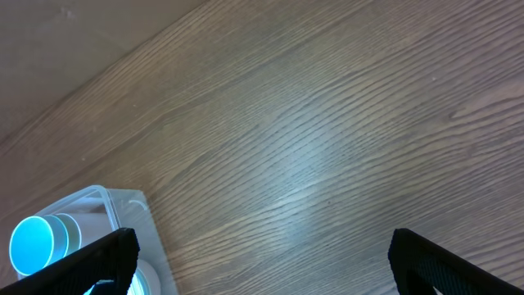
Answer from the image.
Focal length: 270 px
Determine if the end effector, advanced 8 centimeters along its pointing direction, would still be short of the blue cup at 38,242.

yes

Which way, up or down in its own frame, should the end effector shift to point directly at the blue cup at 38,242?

down

